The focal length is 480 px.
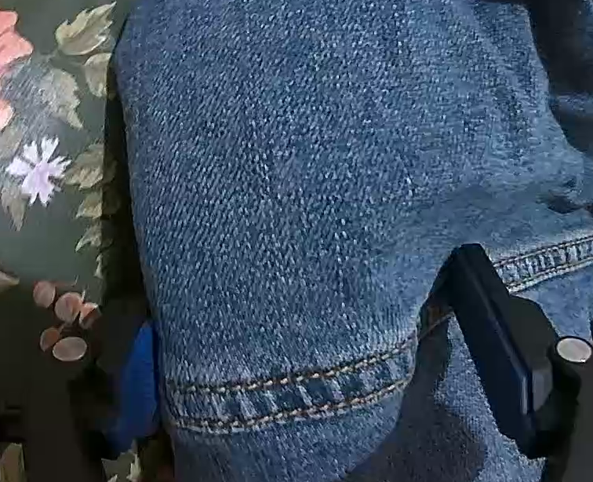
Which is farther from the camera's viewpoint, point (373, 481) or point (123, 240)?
point (123, 240)

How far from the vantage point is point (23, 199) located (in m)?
0.101

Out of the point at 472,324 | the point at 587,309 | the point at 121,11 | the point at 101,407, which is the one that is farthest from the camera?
the point at 587,309

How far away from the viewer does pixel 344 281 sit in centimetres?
8.8

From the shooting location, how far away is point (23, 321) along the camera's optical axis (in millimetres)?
102

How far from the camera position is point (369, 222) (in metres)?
0.090

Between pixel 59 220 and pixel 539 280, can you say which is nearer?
pixel 59 220

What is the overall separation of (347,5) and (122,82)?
0.057 m

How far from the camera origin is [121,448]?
0.072 m

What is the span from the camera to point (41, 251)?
10.4 centimetres

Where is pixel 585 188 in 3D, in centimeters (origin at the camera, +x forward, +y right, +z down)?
(13.9, 9.6, -1.3)

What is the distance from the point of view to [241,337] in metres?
0.086

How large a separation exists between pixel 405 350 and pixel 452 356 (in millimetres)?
26

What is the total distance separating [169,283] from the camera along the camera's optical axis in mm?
90

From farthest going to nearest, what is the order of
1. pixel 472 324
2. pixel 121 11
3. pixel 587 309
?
pixel 587 309
pixel 121 11
pixel 472 324

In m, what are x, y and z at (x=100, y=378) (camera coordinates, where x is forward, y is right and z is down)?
(0.077, -0.033, 0.025)

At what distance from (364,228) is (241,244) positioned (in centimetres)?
2.3

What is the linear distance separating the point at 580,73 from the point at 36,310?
0.564 ft

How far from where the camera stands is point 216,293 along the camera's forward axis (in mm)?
88

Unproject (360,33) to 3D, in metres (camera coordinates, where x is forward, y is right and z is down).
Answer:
(0.096, 0.014, -0.044)

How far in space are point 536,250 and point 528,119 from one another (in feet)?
0.129

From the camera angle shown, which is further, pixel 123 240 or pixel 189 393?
pixel 123 240
